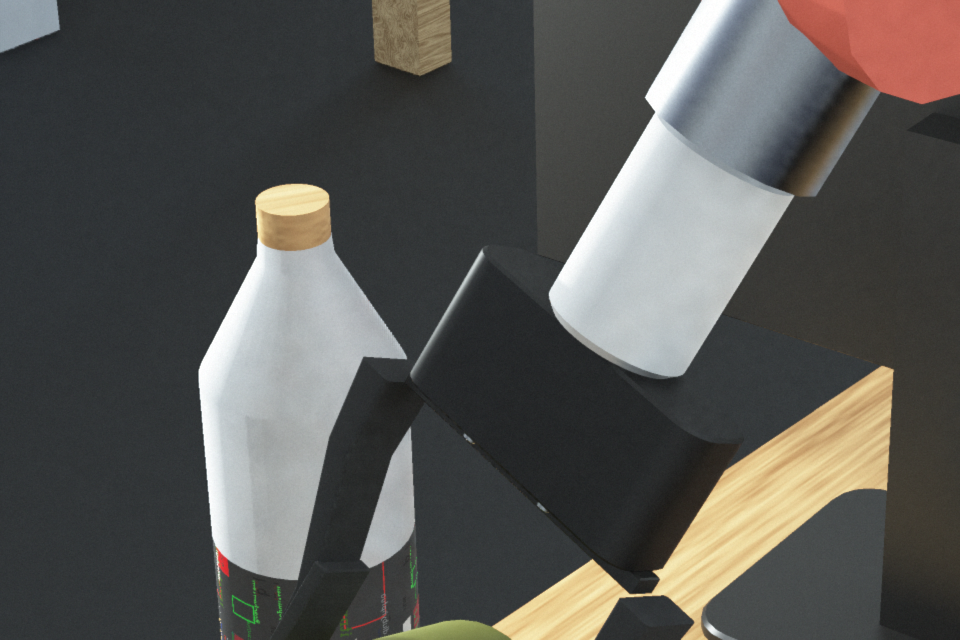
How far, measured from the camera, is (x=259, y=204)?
3.515ft

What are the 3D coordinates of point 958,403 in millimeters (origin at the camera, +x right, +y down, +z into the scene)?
(224, 39, 1237)

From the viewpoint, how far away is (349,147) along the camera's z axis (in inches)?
158.22

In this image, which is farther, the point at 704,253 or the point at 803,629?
the point at 803,629

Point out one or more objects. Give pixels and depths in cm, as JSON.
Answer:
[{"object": "bottle", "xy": [287, 423], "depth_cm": 107.4}]

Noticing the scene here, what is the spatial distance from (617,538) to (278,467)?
355mm

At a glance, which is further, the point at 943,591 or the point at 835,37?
the point at 943,591

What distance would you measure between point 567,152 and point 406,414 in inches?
21.89

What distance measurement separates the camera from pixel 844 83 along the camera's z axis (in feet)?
2.36

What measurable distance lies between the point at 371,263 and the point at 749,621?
2.37m

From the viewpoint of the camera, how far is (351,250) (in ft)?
12.16

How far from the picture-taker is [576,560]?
3.00m

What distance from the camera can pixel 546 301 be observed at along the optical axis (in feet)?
2.54

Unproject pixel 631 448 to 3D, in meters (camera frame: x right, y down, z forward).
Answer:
(0.043, 0.036, 0.748)

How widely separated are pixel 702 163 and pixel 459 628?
0.20 metres

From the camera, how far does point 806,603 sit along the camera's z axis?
4.396 feet

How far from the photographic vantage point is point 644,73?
1.31 metres

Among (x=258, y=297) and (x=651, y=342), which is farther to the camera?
(x=258, y=297)
